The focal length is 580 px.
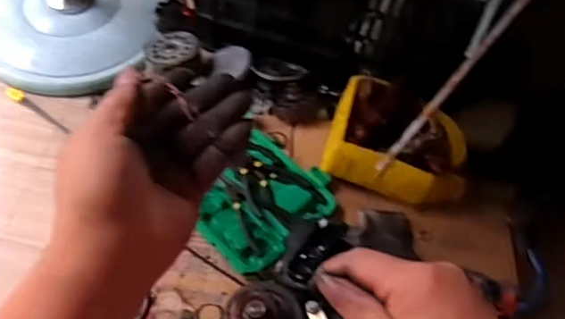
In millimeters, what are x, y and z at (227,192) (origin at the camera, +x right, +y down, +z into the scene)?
(-93, 55, 937)

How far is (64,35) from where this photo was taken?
1.117m

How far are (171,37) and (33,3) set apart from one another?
31.5cm

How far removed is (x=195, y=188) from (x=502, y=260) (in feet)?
2.476

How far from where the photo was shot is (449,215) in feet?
3.125

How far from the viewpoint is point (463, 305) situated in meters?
0.307

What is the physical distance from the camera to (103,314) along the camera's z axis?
281mm

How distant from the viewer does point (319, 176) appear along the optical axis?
38.20 inches

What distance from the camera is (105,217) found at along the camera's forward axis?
0.914 ft

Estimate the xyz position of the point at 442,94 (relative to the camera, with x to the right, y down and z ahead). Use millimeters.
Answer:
(203, -83, 779)

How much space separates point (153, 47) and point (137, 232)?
2.693ft

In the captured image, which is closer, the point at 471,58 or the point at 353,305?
the point at 353,305

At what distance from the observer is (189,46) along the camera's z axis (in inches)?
41.76

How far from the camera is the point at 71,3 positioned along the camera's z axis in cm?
111.7

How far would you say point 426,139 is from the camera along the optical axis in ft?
2.991

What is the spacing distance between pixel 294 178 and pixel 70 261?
70.7cm

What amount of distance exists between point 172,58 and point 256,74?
0.509ft

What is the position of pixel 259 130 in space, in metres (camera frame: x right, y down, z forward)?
(-0.045, -0.049, 1.022)

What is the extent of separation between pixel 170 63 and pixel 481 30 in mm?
526
